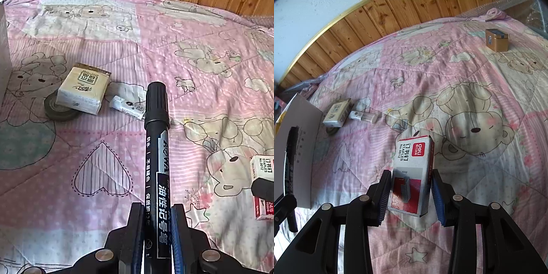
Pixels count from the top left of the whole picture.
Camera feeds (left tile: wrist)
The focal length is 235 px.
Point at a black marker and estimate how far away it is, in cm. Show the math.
Location: (156, 158)
Edge pixels: (144, 193), (169, 193)
Size in the image = 169 - 144 = 25 px
Actual size ≈ 1.3 cm
Distance = focal length × actual size / size in the image = 235 × 1.3 / 25 = 12.2 cm
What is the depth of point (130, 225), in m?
0.099
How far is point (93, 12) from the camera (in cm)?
46.3
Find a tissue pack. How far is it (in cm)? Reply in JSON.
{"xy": [83, 88], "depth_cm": 26.6}
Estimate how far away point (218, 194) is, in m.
0.255
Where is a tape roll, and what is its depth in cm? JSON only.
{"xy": [59, 110], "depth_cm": 26.9}
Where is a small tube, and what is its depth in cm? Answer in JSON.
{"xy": [126, 106], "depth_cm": 29.5}
